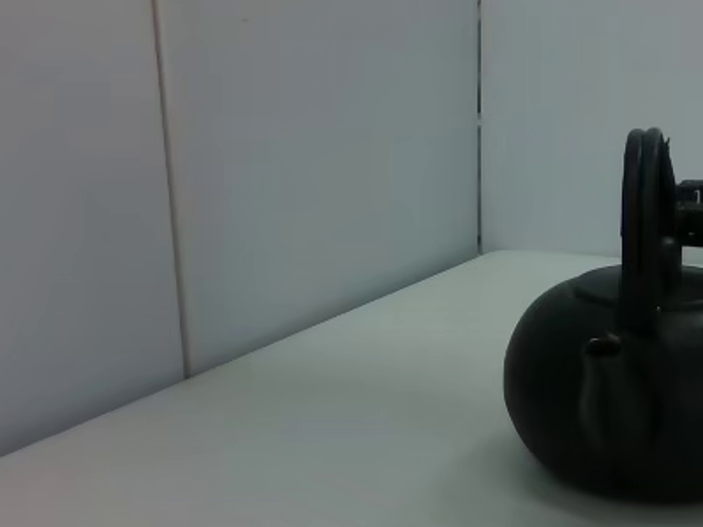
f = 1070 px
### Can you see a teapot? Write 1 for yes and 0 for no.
1

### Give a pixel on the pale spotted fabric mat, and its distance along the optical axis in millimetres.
This photo doesn't show any pale spotted fabric mat.

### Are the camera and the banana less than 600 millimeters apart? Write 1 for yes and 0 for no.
I can't tell, because I don't see any banana.

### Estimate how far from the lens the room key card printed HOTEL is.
I'd need a view that shows the room key card printed HOTEL, and this one doesn't.

